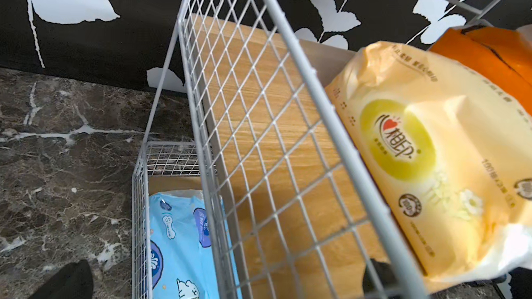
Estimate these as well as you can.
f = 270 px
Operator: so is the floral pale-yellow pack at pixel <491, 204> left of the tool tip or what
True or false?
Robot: false
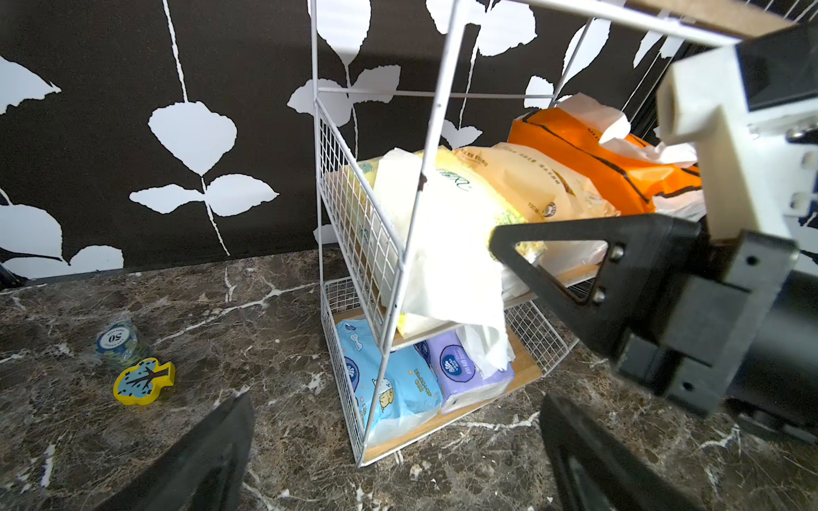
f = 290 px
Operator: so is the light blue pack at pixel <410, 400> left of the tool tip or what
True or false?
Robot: false
